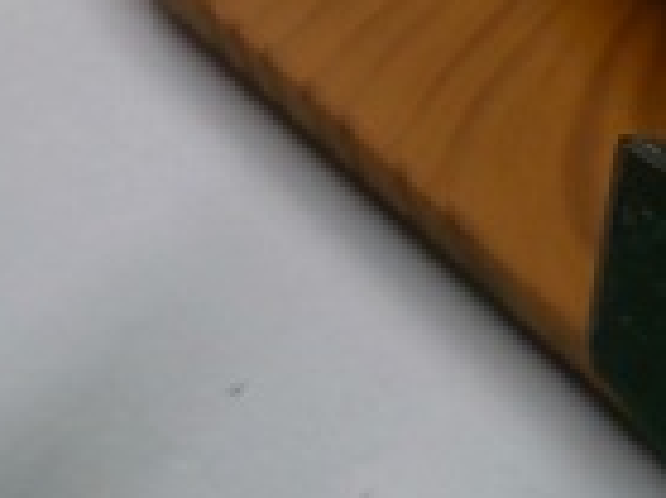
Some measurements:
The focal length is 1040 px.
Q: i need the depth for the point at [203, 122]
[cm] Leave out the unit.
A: 18.8
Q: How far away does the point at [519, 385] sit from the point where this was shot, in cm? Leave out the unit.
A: 18.1
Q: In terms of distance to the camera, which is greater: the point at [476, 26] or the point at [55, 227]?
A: point at [476, 26]
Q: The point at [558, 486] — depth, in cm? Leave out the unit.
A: 17.3
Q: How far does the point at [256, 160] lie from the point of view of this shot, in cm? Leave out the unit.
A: 18.7
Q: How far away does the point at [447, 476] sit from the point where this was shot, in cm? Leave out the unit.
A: 16.8
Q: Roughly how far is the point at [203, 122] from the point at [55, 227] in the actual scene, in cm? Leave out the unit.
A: 3.7
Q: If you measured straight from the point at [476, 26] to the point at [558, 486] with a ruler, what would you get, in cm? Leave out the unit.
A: 9.6
